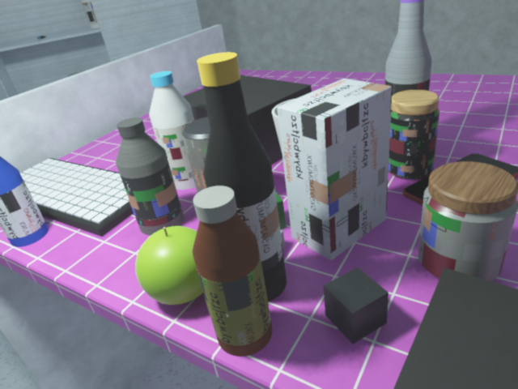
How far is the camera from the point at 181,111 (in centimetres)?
54.9

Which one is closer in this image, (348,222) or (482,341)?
(482,341)

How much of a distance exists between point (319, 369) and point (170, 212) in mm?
273

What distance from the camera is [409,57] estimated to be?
0.517 meters

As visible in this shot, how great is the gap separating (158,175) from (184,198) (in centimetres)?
11.3

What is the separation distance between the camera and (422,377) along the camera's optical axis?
273 mm

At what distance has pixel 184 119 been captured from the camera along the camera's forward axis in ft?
1.821

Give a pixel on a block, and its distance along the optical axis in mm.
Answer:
(355, 305), 321 mm

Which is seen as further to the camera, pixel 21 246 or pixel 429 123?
pixel 21 246

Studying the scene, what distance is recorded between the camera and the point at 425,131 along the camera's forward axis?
19.58 inches

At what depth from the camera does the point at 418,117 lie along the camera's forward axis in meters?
0.490

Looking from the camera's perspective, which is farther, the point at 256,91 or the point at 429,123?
the point at 256,91

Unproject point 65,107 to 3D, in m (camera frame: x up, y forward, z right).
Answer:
(0.178, 0.798, -0.395)

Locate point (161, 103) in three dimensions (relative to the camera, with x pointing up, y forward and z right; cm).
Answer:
(12.6, 54.1, -13.5)

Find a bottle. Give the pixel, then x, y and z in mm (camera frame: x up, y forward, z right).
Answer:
(231,274), at (-59, 289, -21)

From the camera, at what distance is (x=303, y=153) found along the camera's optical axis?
38.2 cm

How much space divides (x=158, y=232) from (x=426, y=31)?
101.36 inches

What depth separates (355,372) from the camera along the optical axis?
1.024 feet

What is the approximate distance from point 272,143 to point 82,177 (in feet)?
1.048
